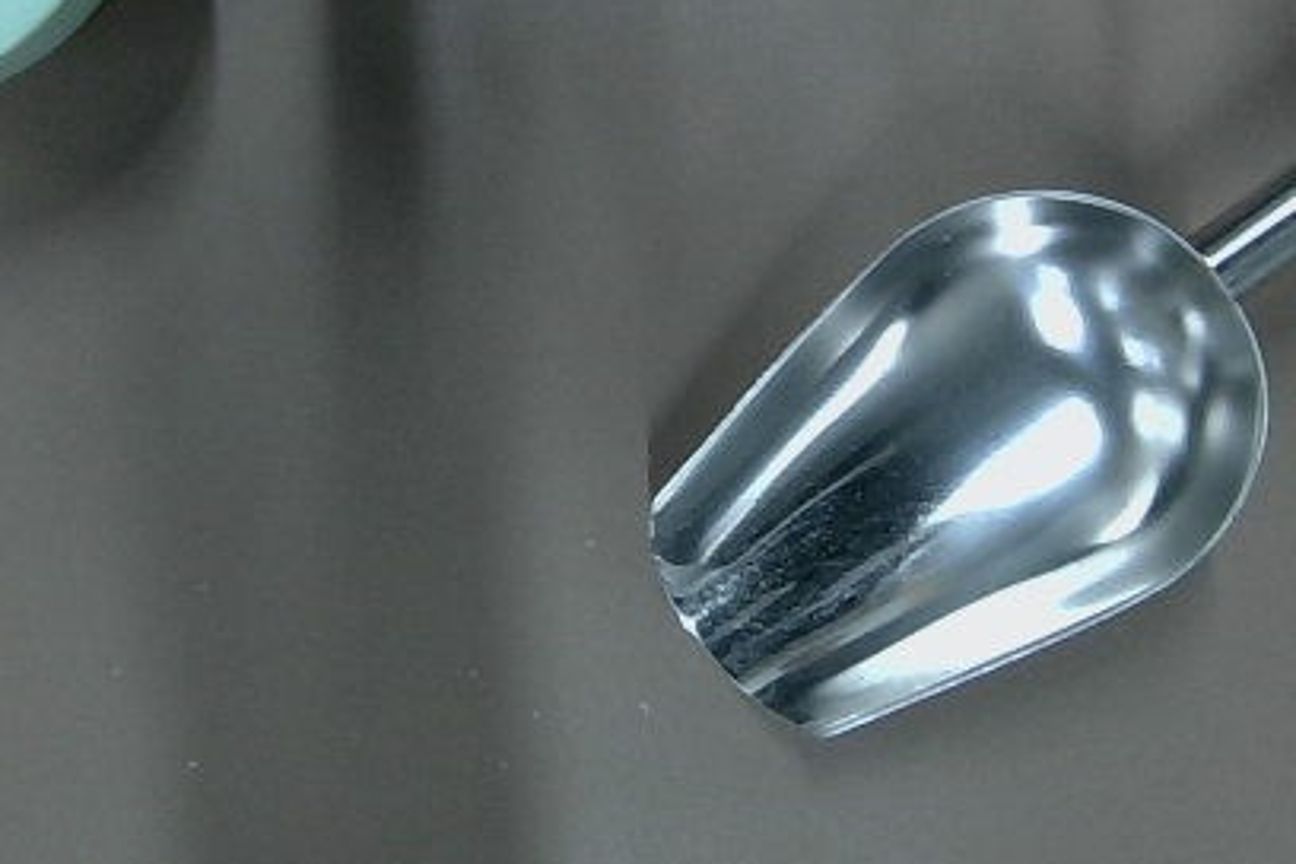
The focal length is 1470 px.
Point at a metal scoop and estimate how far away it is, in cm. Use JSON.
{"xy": [1005, 439], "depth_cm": 34.6}
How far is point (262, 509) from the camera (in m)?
0.372
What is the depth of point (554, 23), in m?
0.374
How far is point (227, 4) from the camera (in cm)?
37.7
